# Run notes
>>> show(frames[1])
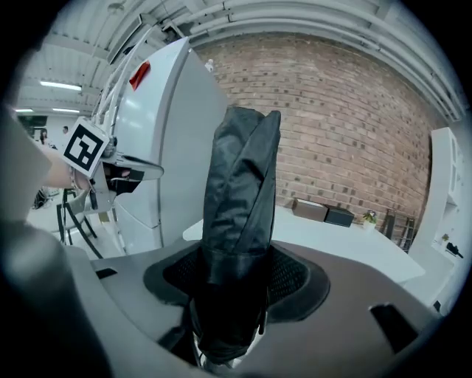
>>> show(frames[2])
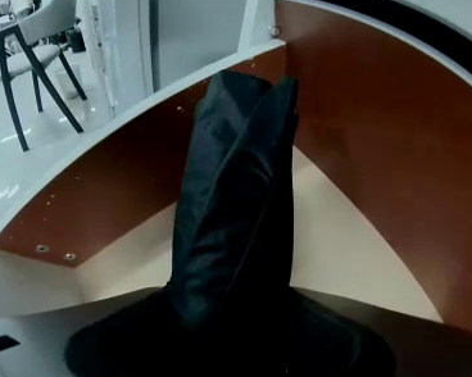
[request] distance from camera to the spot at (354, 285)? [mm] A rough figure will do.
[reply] 128 mm.
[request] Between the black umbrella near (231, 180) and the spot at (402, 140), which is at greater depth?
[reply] The spot at (402, 140).
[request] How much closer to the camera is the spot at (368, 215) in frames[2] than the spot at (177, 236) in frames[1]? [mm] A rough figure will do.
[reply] 404 mm.
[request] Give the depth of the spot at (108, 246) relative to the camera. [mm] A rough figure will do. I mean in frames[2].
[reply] 166 mm.
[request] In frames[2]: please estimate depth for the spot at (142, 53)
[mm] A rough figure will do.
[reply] 242 mm.
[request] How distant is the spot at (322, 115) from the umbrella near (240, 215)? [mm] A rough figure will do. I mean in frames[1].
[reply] 948 mm.
